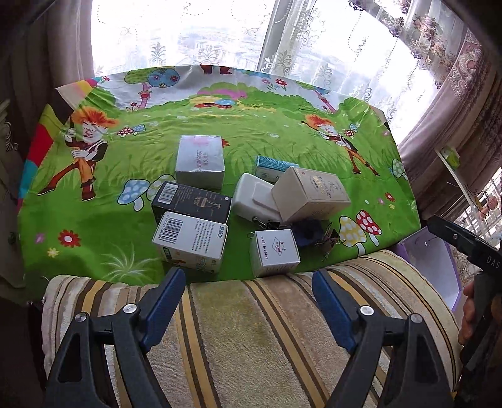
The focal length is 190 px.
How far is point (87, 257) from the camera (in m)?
0.167
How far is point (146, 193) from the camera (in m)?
0.238
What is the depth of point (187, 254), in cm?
17.2
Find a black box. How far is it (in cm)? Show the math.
Location: (175, 197)
Opposite edges: (151, 202), (231, 202)
Size in the image = 231 - 151 = 80 px
True size ≈ 8.7 cm
Distance = focal length · true size / size in the image = 190 · 8.7 / 80 = 20.7 cm
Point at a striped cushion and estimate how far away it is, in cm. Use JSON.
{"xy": [248, 343], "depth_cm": 11.4}
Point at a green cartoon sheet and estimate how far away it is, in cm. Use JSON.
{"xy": [122, 132], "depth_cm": 30.9}
